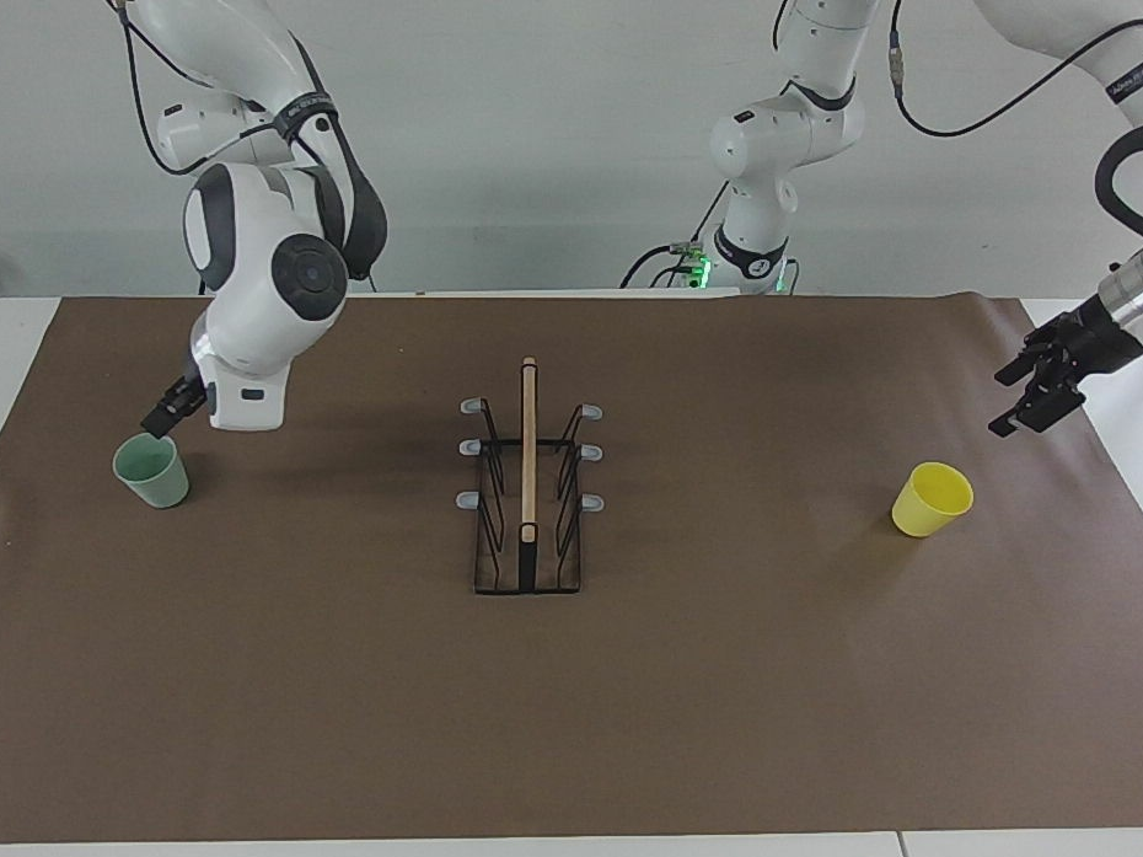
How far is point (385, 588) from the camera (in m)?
0.944
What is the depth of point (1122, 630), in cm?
93.2
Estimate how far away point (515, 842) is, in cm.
78.1
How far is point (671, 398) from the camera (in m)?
1.129
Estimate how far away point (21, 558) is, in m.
0.952
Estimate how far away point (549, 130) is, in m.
1.692
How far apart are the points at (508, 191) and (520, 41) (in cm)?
35.7
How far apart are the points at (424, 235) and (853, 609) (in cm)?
138.7
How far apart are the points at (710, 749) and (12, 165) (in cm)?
186.2
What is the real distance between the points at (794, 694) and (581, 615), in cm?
26.1
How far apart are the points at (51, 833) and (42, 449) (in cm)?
51.2
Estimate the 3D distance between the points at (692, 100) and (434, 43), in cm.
56.5
